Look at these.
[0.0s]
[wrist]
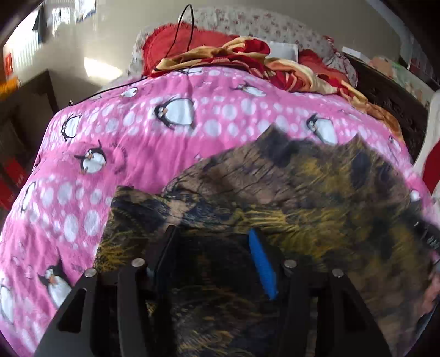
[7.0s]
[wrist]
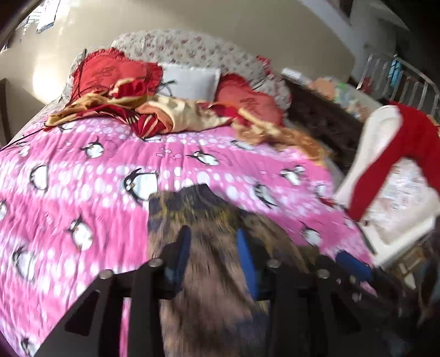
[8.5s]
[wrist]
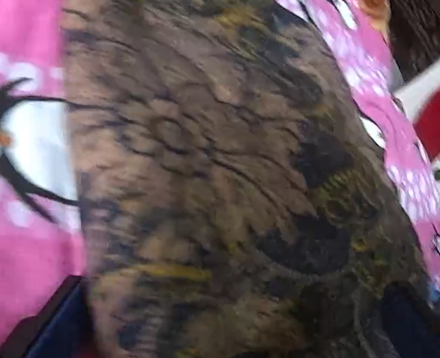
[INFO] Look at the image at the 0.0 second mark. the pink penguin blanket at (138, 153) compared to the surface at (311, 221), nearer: surface at (311, 221)
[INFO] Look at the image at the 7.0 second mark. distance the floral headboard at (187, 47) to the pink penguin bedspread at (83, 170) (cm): 80.2
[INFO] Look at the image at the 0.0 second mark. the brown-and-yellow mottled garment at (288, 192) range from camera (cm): 13.7
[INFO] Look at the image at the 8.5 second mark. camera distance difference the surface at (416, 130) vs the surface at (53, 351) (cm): 52.9
